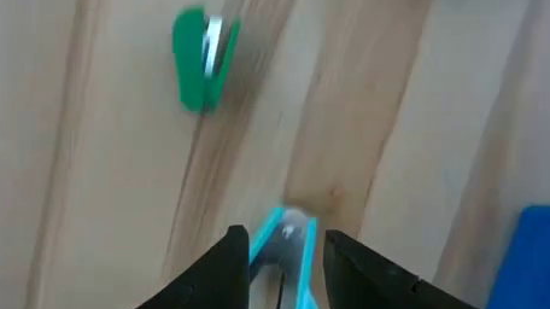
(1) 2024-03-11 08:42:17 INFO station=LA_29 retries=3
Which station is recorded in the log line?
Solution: LA_29
(2) Along the approach direction, how far must the gripper still advance to reach the teal staple remover located at (287, 273)? [millimetres]
Solution: 50
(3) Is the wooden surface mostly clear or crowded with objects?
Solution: Mostly clear
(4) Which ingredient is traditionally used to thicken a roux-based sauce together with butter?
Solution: Flour
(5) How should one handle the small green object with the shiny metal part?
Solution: It should be grasped gently by its green sides, avoiding pressure on the metal part.
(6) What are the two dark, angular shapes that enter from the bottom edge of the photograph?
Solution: Gripper fingers
